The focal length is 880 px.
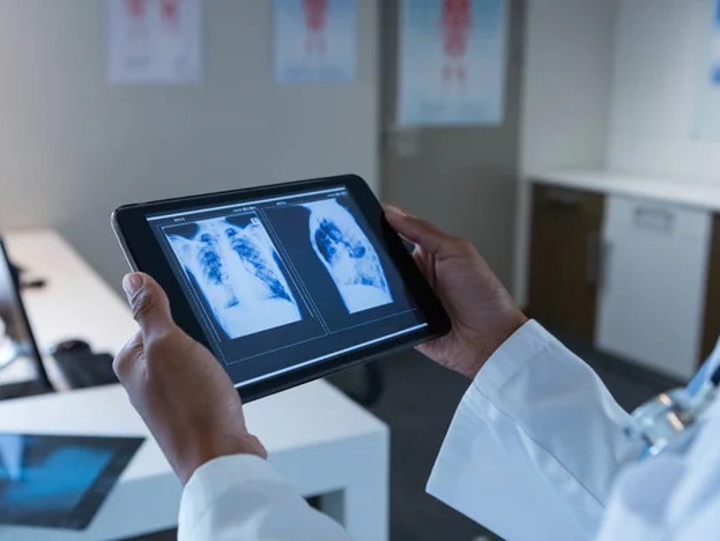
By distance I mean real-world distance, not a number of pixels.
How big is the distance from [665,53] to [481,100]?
0.84m

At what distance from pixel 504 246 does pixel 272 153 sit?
4.32ft

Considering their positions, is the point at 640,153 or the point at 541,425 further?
the point at 640,153

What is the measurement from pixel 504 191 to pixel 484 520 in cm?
318

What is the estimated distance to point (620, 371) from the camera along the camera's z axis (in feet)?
12.1

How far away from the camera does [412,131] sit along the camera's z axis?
383 centimetres

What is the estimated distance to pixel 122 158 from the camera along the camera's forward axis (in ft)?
10.5

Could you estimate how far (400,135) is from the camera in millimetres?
3802

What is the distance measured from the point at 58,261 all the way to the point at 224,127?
3.01ft

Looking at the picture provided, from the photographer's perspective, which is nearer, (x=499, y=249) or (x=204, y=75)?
(x=204, y=75)

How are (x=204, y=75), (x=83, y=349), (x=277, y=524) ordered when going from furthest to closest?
(x=204, y=75)
(x=83, y=349)
(x=277, y=524)

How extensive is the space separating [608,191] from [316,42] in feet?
4.40

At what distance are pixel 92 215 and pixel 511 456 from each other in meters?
2.52

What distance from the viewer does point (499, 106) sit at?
4.00 m

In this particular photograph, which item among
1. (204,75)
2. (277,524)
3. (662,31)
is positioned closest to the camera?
(277,524)

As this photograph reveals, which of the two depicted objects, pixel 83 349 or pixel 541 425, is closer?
pixel 541 425

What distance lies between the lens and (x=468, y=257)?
1090 millimetres

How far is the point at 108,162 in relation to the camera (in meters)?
3.19

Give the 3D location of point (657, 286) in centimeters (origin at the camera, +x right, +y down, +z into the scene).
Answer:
(119, 6, 355)

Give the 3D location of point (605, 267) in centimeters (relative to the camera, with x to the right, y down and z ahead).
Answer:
(104, -1, 374)

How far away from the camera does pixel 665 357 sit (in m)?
3.57

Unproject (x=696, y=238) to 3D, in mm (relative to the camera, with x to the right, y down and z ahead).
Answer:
(1251, -118, 3296)

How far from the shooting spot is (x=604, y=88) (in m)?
4.26
